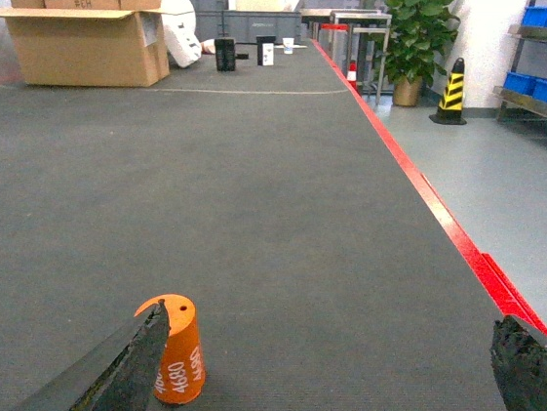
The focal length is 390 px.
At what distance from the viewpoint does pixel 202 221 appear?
0.570 m

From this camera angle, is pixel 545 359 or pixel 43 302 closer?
pixel 545 359

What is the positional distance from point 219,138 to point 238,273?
53.6cm

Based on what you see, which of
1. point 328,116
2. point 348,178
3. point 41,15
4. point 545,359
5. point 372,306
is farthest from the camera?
point 41,15

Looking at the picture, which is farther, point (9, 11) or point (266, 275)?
point (9, 11)

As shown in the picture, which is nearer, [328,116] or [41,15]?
[328,116]

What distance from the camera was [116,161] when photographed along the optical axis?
31.20 inches

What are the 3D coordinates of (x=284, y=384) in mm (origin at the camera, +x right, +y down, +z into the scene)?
(9, 152, 323)

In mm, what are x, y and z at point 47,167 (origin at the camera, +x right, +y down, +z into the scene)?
(-438, -73, 763)

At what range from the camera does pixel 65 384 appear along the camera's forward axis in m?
0.071

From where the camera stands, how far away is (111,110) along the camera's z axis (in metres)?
1.150

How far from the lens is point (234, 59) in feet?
5.824

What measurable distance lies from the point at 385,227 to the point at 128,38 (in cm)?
120.2

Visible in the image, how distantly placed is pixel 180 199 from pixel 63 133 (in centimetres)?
50.9

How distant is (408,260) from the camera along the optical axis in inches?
19.17

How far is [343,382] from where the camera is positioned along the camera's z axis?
1.066ft

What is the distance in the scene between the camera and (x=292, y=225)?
56.3 cm

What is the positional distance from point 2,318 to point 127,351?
40.4cm

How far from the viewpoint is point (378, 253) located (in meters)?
0.500

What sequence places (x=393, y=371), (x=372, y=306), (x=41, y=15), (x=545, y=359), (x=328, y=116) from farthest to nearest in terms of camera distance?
(x=41, y=15) > (x=328, y=116) > (x=372, y=306) > (x=393, y=371) > (x=545, y=359)

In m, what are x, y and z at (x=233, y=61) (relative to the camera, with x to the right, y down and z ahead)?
(-0.179, -0.641, 1.778)

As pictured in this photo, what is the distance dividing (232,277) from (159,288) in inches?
3.23

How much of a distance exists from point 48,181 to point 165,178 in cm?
20.7
